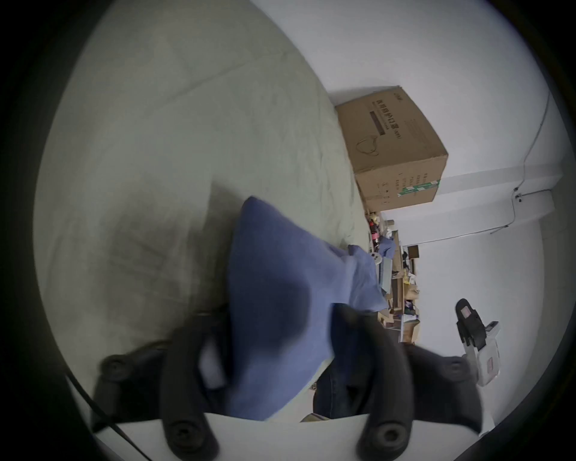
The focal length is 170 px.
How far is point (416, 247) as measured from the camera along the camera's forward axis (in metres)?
2.110

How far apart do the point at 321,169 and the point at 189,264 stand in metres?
0.277

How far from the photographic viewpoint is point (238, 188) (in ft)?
0.398

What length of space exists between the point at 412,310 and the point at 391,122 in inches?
85.58

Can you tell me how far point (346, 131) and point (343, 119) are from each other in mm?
118

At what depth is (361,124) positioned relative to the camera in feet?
2.513

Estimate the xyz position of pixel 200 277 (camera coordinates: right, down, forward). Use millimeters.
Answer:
(-50, 26, 86)

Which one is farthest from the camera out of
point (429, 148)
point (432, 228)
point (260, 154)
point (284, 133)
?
point (432, 228)

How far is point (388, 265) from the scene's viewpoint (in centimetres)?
87.2

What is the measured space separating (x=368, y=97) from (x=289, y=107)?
0.983m

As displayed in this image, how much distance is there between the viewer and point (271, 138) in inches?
6.75

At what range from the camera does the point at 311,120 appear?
31.9cm

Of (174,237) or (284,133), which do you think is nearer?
(174,237)

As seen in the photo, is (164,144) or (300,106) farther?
(300,106)

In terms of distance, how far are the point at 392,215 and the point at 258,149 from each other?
8.601 ft

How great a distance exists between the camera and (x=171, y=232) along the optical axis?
2.97 inches

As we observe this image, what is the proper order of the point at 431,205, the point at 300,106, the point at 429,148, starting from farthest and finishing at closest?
1. the point at 431,205
2. the point at 429,148
3. the point at 300,106

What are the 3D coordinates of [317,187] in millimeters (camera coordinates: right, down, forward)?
(46, -70, 264)

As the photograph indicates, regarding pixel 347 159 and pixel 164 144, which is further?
pixel 347 159

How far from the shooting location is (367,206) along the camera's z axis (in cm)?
102.9

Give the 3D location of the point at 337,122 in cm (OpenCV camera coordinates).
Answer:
(23.9, -52.8, 70.1)

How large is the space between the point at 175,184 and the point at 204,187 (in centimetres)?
2.0

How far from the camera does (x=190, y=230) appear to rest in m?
0.085
